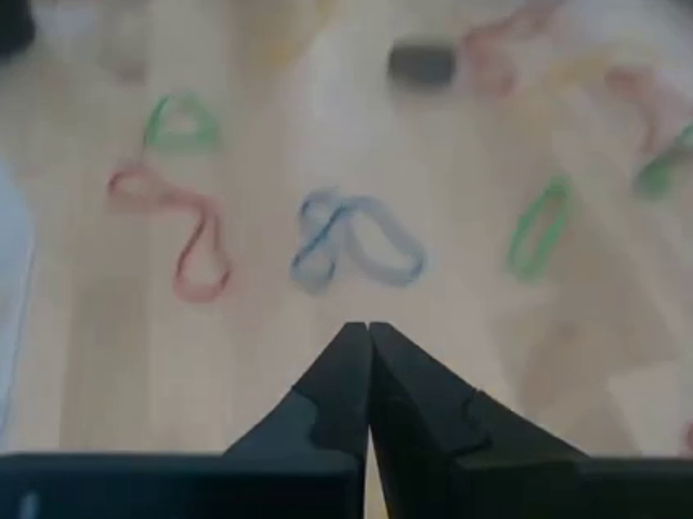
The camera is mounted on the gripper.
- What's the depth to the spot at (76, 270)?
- 32.4 centimeters
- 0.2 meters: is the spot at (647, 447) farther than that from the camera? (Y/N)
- Y
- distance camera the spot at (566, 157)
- 38.5 centimeters
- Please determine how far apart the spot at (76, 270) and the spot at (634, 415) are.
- 32.5 centimeters
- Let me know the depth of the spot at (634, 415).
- 27.1 centimeters
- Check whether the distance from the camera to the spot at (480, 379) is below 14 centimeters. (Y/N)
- N
